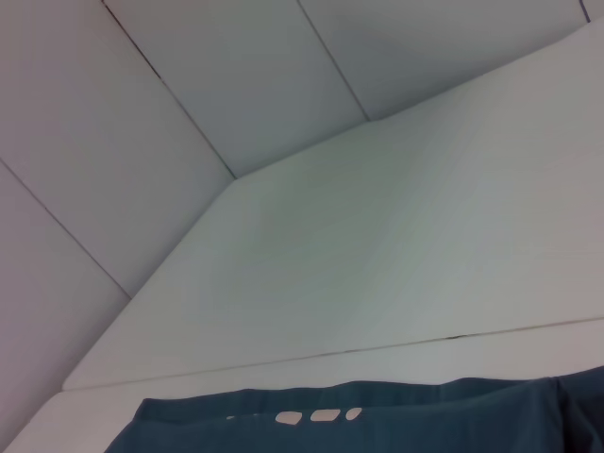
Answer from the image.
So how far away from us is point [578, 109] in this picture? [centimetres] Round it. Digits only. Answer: 66
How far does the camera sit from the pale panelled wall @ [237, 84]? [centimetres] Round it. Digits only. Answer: 115
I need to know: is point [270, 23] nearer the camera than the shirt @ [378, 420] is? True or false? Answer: False.
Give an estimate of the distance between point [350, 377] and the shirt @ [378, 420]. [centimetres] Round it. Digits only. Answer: 7
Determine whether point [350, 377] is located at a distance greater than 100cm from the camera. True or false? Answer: False.
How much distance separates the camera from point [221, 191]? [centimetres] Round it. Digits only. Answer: 130
